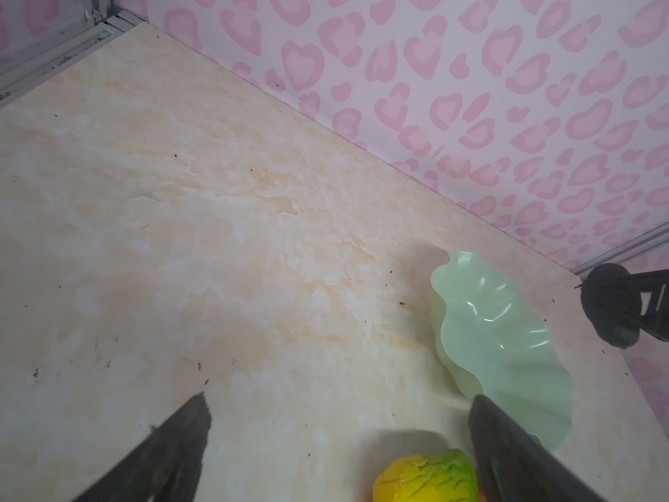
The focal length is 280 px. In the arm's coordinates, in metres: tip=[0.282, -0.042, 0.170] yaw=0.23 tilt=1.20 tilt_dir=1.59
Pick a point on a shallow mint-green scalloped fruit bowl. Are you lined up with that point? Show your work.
Shallow mint-green scalloped fruit bowl: at (496, 352)
Going straight down, the gripper lands at: (225, 459)
Gap right in the picture ≈ 0.354 m
Gap up in the picture ≈ 0.129 m
Picture right, in the arm's axes = (cos(yaw), sin(yaw)) = (cos(0.23), sin(0.23)) = (0.974, 0.228)
Picture up, in the arm's axes = (-sin(yaw), cos(yaw)) = (-0.228, 0.974)
Move = gap right × picture right + gap up × picture up = 0.354 × (0.974, 0.228) + 0.129 × (-0.228, 0.974) = (0.315, 0.206) m
New position = tip + move = (0.282, -0.042) + (0.315, 0.206) = (0.597, 0.164) m
Distance to move = √(0.315² + 0.206²) = 0.376 m
Lined up (within 0.02 m)? 0.376 ≥ 0.02, so no
